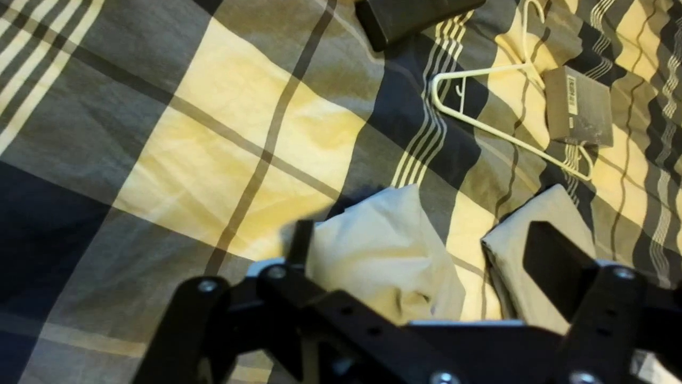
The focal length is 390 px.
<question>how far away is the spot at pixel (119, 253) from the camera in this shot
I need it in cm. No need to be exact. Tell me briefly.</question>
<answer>Around 24 cm.</answer>
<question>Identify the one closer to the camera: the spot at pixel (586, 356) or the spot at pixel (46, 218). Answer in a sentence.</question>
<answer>That would be the spot at pixel (586, 356).</answer>
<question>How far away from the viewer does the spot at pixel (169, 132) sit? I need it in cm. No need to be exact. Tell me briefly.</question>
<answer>Around 26 cm.</answer>
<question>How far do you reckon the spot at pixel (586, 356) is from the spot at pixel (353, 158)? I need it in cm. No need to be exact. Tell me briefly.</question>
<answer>Looks like 30 cm.</answer>
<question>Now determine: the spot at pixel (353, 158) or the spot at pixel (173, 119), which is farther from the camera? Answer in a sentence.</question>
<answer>It's the spot at pixel (353, 158).</answer>
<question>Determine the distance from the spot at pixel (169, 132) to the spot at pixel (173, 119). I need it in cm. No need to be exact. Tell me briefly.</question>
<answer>Somewhere around 1 cm.</answer>
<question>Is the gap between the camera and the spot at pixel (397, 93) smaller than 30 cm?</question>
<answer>No.</answer>
